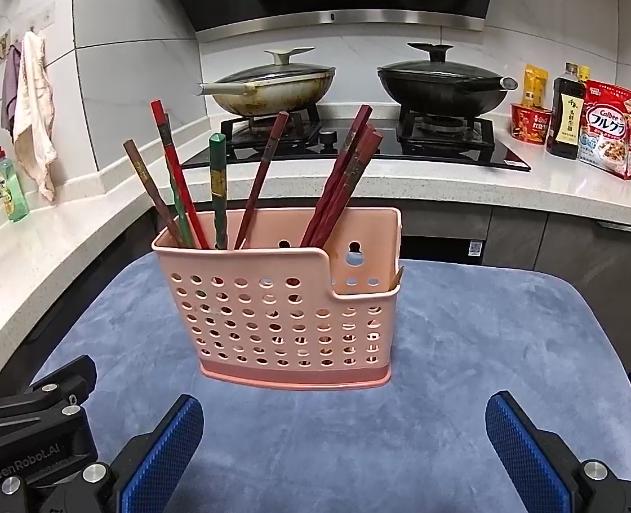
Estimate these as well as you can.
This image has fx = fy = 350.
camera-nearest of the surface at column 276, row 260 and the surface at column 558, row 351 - the surface at column 276, row 260
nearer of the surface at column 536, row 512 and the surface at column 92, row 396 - the surface at column 536, row 512
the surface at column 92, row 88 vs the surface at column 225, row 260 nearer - the surface at column 225, row 260
